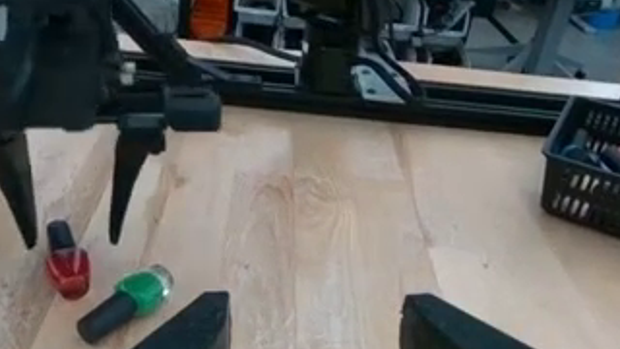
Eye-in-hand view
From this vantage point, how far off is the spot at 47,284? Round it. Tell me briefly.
About 36cm from the camera.
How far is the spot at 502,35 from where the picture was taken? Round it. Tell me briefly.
Roughly 359cm.
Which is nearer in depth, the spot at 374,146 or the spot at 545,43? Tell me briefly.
Should be the spot at 374,146.
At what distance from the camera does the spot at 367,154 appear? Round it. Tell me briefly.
It's 56cm away.
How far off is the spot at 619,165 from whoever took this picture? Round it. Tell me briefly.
Maybe 53cm.
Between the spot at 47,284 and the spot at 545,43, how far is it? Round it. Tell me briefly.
About 250cm.
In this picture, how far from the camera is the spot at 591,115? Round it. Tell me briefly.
Maybe 59cm.
